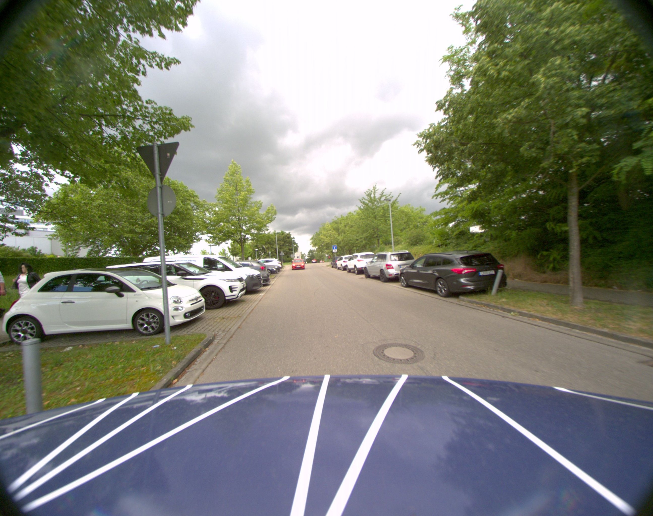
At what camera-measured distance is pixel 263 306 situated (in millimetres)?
8377

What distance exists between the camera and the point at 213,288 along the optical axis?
7.27 meters

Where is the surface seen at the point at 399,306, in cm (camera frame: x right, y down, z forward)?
(229, 147, 734)

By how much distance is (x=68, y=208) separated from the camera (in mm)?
16447

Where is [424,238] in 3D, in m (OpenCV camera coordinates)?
(8.63, -1.96, 20.38)

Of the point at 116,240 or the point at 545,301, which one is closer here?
the point at 545,301

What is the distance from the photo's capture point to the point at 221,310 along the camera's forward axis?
7.85 meters

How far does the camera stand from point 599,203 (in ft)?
24.2

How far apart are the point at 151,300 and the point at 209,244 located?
12.6 metres

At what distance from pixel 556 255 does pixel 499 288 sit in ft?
13.4

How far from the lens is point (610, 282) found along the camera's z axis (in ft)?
21.3

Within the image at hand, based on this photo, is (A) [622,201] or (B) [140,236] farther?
(B) [140,236]

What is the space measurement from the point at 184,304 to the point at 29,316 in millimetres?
2753

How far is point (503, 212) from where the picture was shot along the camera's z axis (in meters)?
8.14

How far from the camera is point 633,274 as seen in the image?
605 centimetres

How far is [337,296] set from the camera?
385 inches

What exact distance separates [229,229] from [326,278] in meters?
7.90

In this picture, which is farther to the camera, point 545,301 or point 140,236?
point 140,236

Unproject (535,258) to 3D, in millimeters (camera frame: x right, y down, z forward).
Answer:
(8385, -66, 9247)

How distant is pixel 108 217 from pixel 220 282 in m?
25.2

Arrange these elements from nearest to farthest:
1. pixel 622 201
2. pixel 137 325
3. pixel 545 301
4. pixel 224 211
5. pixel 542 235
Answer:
pixel 137 325 → pixel 545 301 → pixel 622 201 → pixel 542 235 → pixel 224 211

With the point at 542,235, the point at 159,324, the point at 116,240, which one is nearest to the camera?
the point at 159,324

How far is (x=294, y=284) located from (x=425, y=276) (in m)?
8.48
